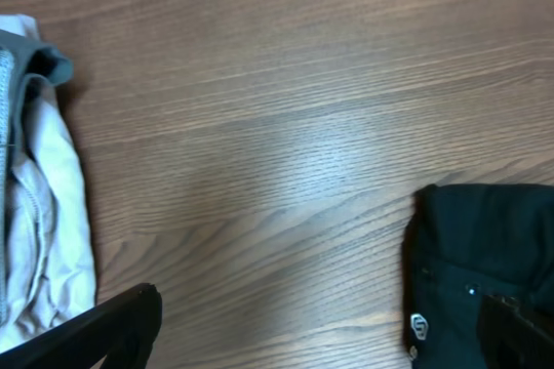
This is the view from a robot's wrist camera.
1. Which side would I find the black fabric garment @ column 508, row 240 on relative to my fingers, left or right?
right
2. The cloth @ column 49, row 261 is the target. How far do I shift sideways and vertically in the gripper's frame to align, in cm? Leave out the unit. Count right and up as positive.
(-21.7, -9.9)
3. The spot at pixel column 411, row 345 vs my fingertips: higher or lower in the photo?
lower
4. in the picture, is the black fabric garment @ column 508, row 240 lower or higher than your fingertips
higher
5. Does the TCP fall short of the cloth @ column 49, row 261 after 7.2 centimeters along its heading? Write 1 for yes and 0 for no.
1
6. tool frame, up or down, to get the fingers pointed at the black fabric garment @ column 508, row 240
down
